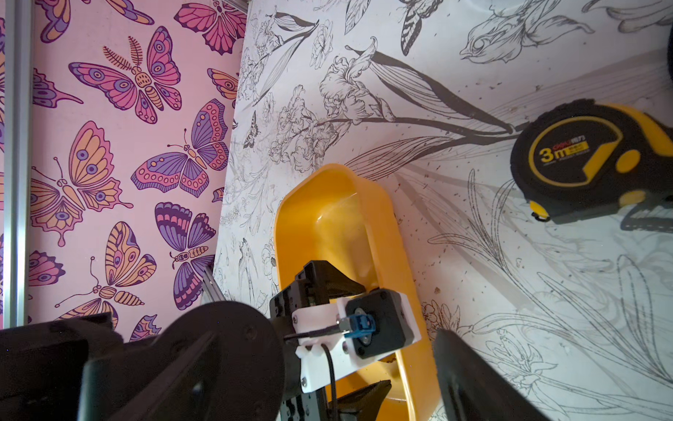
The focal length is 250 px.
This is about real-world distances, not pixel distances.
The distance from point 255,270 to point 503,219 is 45.1 cm.
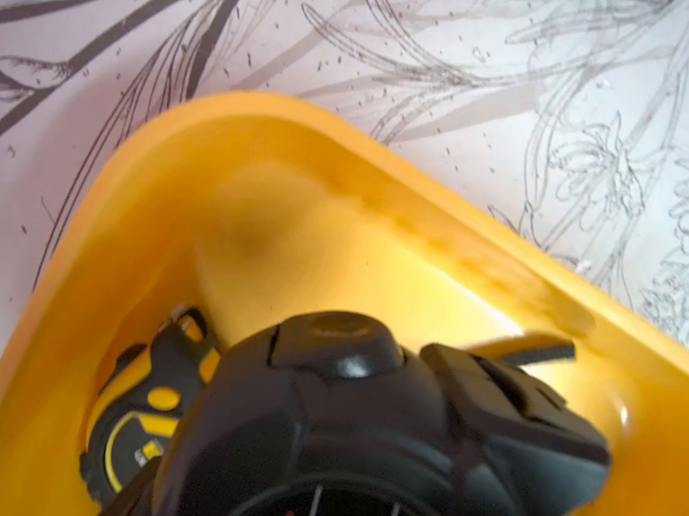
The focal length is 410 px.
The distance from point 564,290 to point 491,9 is 11.8 cm.
